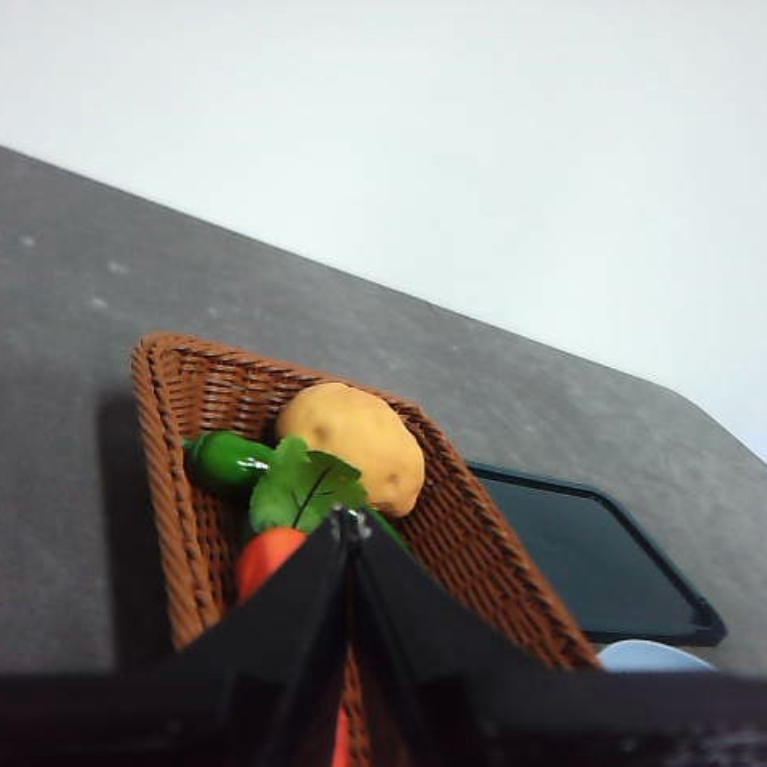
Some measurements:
By how much, and which way, is the wicker basket near (x=197, y=385) off to the side of the gripper? In centimeters, please. Number only. Use signs: + is left.
8.3
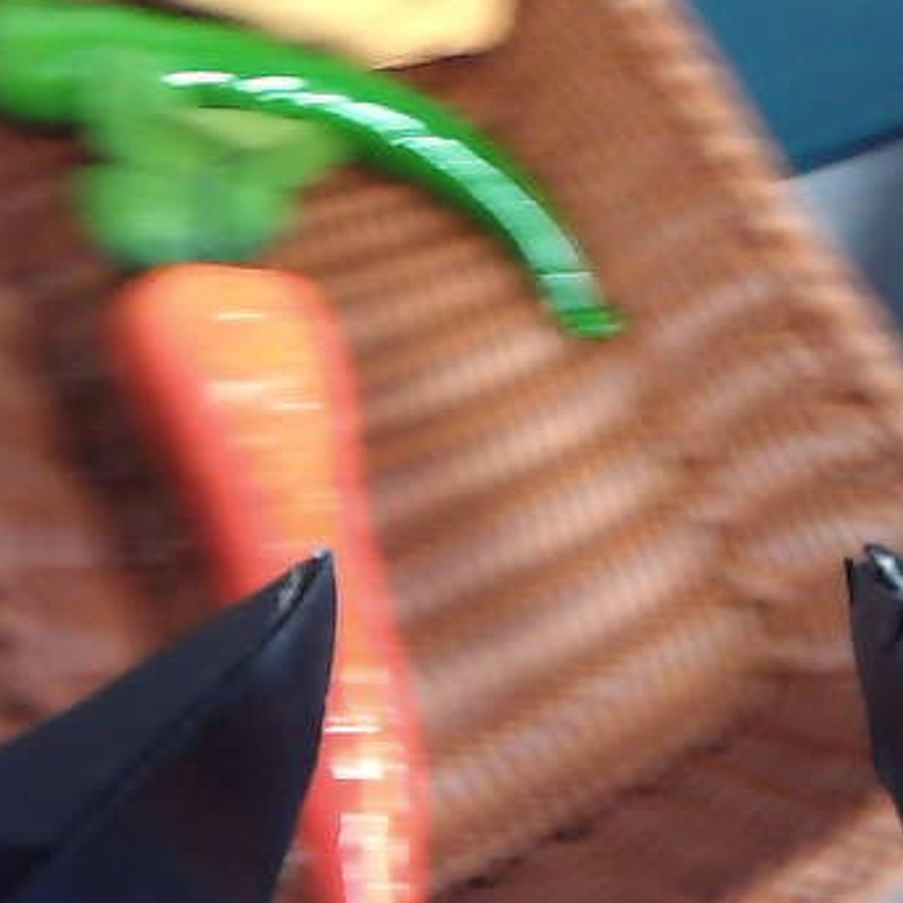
By how much, and which way, is the slim green vegetable near (x=40, y=56) off to the side of the gripper? In centimeters, please. Number only. Count left as positive.
12.3
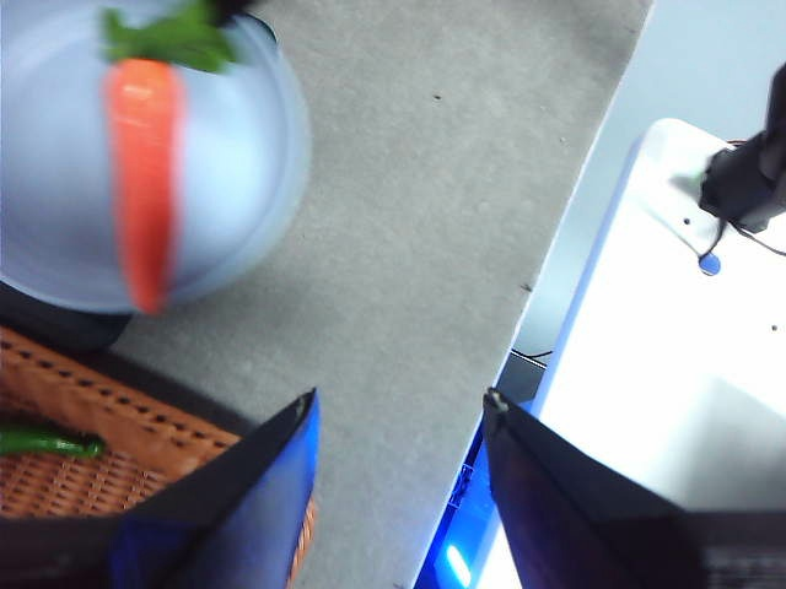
By how much, and which way, is the slim green vegetable near (x=17, y=438) off to the side of the gripper? In centimeters, please. Number only. Positive means left.
21.2
